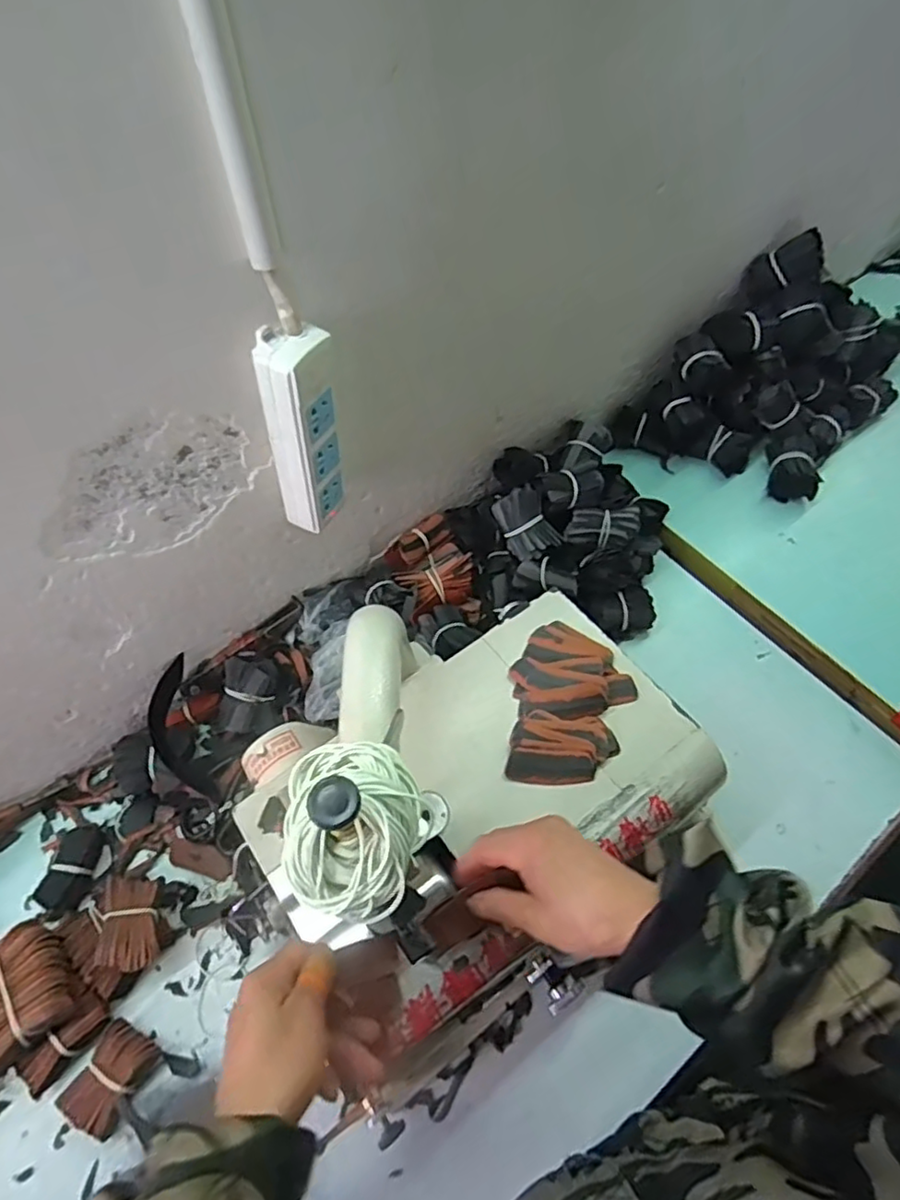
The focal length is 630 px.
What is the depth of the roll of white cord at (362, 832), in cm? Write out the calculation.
Edges: (353, 743), (353, 922)
Physical size: about 8.6 cm
Apparent size = 922 - 743 = 179 px
Depth = focal length * physical size / apparent size = 630 * 8.6 / 179 = 30.3 cm
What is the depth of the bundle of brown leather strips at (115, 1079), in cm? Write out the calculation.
Edges: (142, 1032), (76, 1129)
Physical size: about 9.4 cm
Apparent size = sqrt((142 - 76)^2 + (1129 - 1032)^2) = 117 px
Depth = focal length * physical size / apparent size = 630 * 9.4 / 117 = 50.6 cm
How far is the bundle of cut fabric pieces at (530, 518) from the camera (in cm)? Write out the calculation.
Edges: (507, 493), (540, 557)
Physical size: about 8.0 cm
Apparent size = sqrt((540 - 507)^2 + (557 - 493)^2) = 72 px
Depth = focal length * physical size / apparent size = 630 * 8.0 / 72 = 70.0 cm
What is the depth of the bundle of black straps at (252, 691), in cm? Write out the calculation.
Edges: (251, 656), (251, 735)
Physical size: about 7.9 cm
Apparent size = 735 - 656 = 79 px
Depth = focal length * physical size / apparent size = 630 * 7.9 / 79 = 63.0 cm
